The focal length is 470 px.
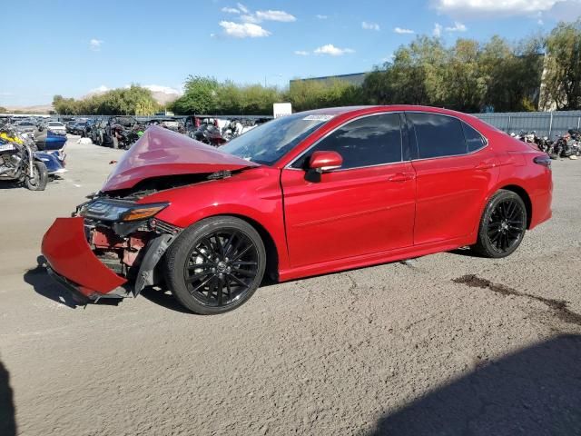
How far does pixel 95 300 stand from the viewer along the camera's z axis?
3.49 metres

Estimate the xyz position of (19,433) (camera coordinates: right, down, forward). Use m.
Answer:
(-1.36, 1.08, 2.37)

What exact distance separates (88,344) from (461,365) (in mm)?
2492

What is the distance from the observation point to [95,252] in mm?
3738

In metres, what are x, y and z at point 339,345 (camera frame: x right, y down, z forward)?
(0.34, 0.87, 3.24)

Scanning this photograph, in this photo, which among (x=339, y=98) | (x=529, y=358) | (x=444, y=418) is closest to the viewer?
(x=444, y=418)

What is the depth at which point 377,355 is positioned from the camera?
3109mm

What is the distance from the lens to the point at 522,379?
2816mm

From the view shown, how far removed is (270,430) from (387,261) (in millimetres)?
2340

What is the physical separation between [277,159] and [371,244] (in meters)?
1.14

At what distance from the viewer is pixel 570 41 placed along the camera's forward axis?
119ft

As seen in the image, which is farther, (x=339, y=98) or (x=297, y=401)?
(x=339, y=98)

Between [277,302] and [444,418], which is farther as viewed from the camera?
[277,302]

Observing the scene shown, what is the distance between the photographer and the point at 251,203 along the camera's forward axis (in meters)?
3.68

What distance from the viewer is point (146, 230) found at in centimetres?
348

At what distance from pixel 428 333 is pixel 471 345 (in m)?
0.31

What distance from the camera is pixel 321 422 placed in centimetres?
245

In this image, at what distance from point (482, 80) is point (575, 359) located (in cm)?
4412

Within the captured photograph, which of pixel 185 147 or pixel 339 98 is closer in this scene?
pixel 185 147

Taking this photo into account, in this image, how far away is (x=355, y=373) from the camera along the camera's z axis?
2898 millimetres

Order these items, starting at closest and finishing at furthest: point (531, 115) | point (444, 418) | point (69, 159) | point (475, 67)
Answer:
point (444, 418) < point (69, 159) < point (531, 115) < point (475, 67)

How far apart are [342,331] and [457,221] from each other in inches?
76.6

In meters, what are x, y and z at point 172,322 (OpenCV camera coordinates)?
(-0.90, 0.79, 3.62)
